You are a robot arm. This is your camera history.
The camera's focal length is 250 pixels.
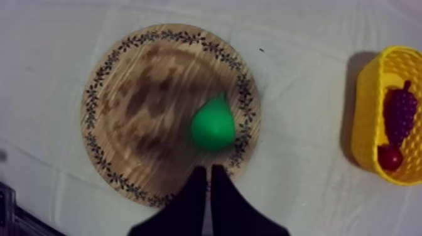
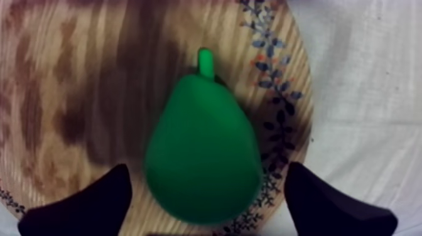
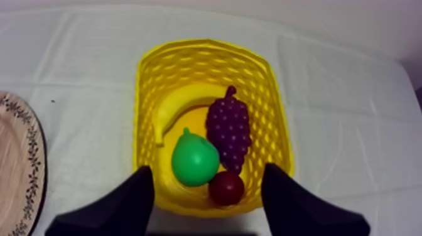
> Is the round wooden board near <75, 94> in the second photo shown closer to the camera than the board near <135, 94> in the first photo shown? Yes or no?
Yes
